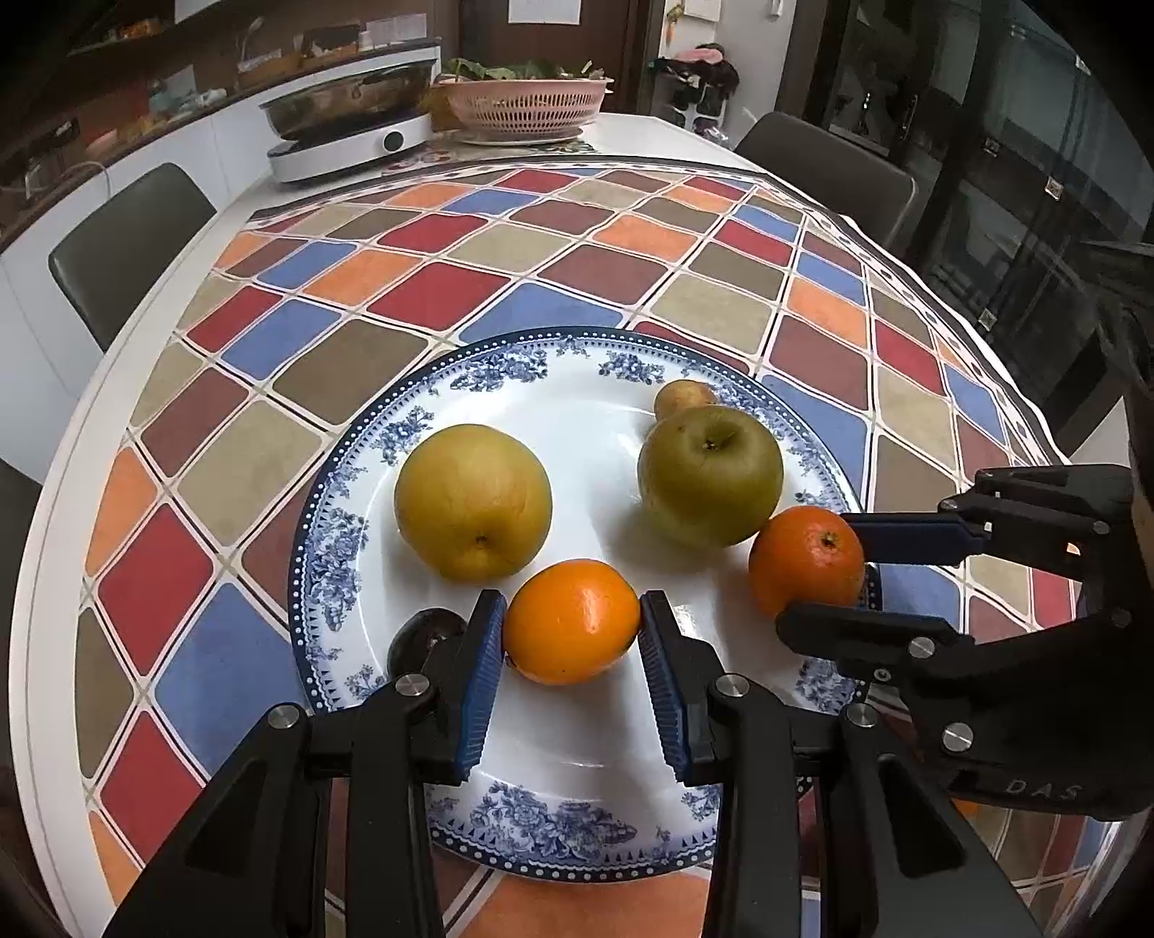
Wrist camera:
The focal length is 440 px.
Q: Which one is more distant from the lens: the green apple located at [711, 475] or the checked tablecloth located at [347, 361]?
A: the checked tablecloth
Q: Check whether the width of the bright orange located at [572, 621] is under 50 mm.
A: yes
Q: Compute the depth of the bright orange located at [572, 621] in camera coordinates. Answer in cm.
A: around 10.6 cm
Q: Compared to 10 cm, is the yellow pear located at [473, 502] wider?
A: no
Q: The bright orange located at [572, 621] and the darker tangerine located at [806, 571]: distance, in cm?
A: around 7.1 cm
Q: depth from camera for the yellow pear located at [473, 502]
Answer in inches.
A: around 4.6 in
